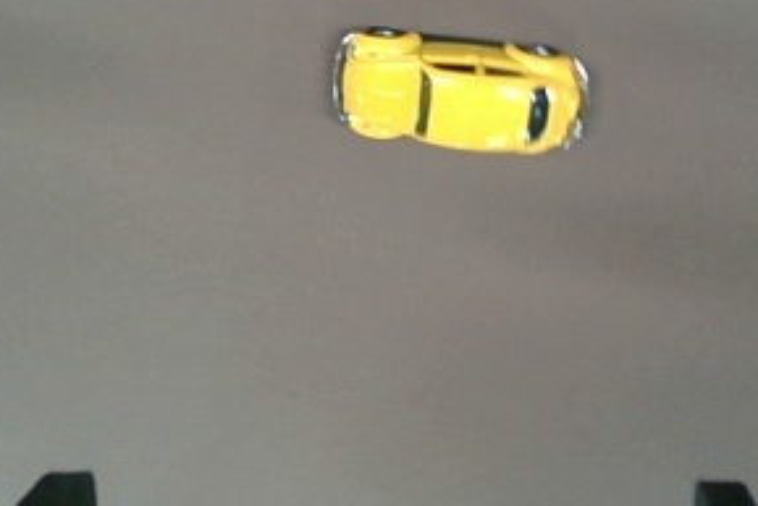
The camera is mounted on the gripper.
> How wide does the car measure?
around 5 centimeters
